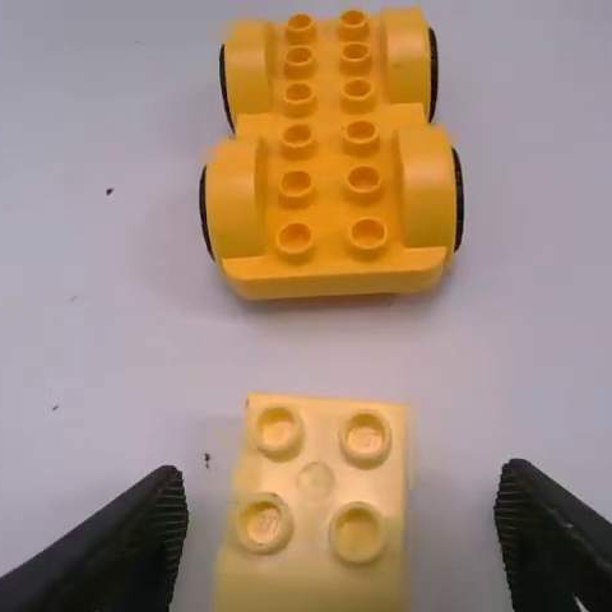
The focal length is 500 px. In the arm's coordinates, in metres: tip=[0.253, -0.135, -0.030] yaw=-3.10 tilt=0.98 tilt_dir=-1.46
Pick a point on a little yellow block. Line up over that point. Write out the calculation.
Little yellow block: at (318, 480)
Where the gripper would land: (342, 491)
Offset right in the image ≈ -0.003 m
Offset up in the image ≈ 0.000 m
Image right, in the arm's axes = (cos(yaw), sin(yaw)) = (cos(-3.10), sin(-3.10)) = (-0.999, -0.042)
Image up, in the arm's axes = (-sin(yaw), cos(yaw)) = (0.042, -0.999)
Move = offset right × image right + offset up × image up = -0.003 × (-0.999, -0.042) + 0.000 × (0.042, -0.999) = (0.003, 0.000) m
Goal = tip + move = (0.253, -0.135) + (0.003, 0.000) = (0.256, -0.135) m
Length of the move = √(0.003² + 0.000²) = 0.003 m
Lined up before the move (within 0.02 m)? 0.003 < 0.02, so yes
